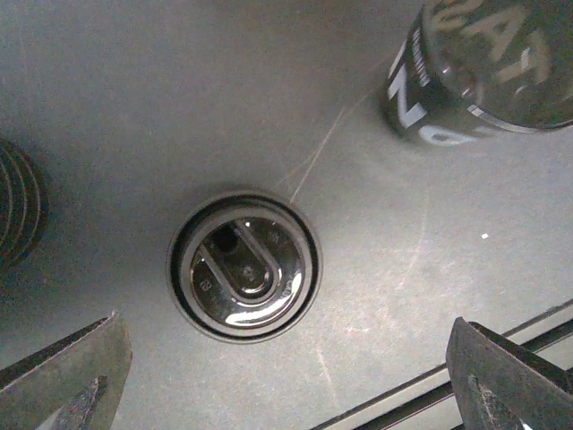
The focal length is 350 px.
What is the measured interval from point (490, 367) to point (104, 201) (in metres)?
0.217

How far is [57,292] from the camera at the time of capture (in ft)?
0.705

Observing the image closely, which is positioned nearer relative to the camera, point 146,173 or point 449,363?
point 449,363

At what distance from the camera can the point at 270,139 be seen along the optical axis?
225 mm

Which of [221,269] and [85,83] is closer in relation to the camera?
[221,269]

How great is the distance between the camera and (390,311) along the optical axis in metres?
0.228

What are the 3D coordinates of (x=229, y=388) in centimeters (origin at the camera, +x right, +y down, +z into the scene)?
(-3.6, 10.8, 22.1)

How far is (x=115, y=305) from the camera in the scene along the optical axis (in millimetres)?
217

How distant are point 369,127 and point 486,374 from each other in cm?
17.8

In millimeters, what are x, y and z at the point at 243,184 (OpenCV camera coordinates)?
(-28, -21, 223)

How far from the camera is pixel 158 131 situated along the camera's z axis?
0.220m

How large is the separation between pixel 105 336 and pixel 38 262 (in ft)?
0.561

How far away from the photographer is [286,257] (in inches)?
7.59

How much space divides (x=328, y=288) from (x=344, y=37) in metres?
0.163

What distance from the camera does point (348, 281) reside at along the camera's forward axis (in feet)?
0.743

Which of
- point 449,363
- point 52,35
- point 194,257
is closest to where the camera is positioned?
point 449,363

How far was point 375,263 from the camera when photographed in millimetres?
228

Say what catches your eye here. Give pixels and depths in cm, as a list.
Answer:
- table (107, 107): 21.8 cm
